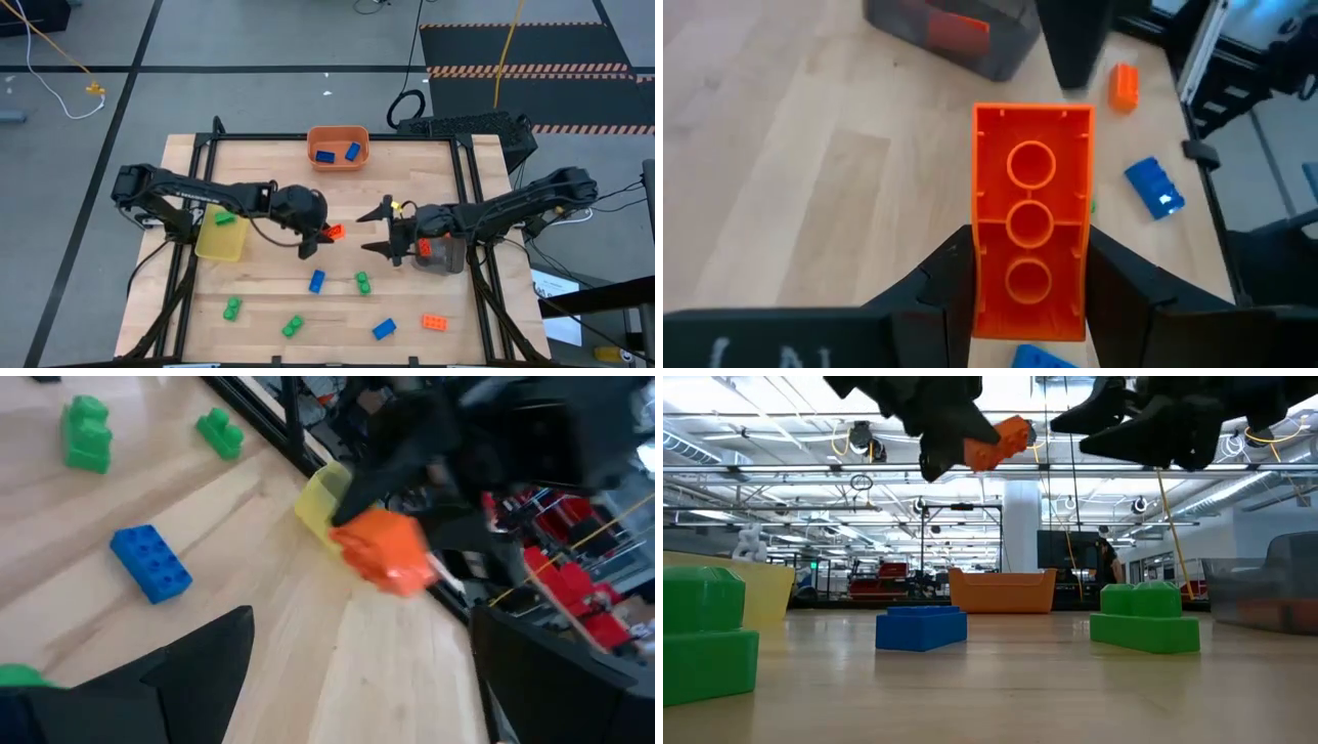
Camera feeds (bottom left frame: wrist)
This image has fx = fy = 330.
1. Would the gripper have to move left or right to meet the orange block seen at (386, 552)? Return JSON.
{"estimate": "right"}
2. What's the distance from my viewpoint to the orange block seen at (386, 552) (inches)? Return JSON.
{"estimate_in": 5.7}
